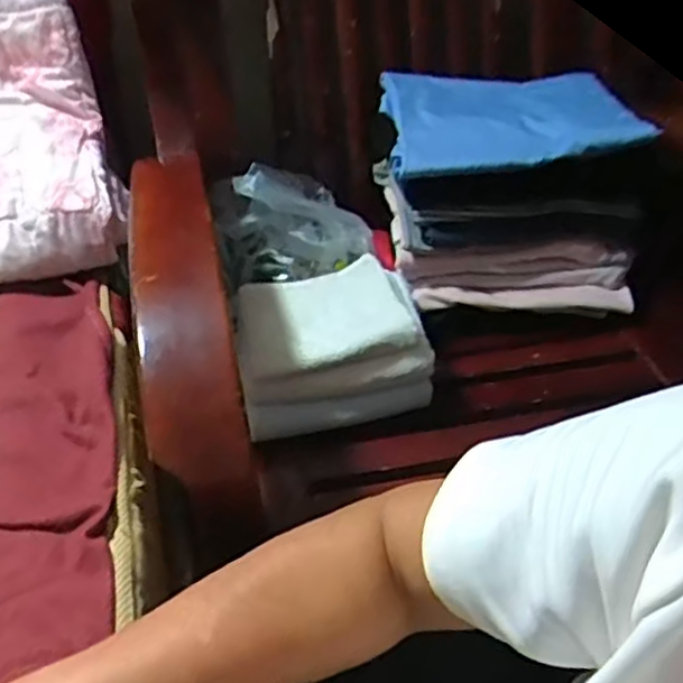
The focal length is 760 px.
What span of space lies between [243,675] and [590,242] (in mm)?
678

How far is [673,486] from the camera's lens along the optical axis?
0.265 meters

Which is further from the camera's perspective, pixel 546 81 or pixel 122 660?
pixel 546 81

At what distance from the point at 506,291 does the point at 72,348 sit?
1.628 ft

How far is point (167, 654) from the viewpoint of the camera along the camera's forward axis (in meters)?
0.379

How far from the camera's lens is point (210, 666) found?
0.382m

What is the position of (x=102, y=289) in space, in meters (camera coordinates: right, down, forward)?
(-0.242, -0.052, 0.765)

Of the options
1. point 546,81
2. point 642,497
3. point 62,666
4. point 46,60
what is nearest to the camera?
point 642,497

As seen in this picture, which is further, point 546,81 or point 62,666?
point 546,81

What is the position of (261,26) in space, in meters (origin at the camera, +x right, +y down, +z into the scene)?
(-0.101, -0.399, 0.962)

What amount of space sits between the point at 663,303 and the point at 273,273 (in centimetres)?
47.2

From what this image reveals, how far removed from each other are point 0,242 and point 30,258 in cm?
3.0

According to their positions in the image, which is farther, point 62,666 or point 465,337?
point 465,337

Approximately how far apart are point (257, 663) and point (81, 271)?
48.7 centimetres

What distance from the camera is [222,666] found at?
0.383 meters

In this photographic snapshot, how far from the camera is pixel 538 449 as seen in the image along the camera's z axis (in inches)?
14.54

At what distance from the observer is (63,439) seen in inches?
24.19

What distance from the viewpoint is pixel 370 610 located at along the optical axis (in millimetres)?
413

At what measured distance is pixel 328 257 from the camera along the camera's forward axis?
920 mm

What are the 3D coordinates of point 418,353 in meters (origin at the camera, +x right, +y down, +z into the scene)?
(0.076, 0.012, 0.748)

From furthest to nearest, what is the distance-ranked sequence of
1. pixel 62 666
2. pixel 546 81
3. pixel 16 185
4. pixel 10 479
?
pixel 546 81, pixel 16 185, pixel 10 479, pixel 62 666

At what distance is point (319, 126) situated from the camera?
0.982 m

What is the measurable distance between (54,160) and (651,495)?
0.673 metres
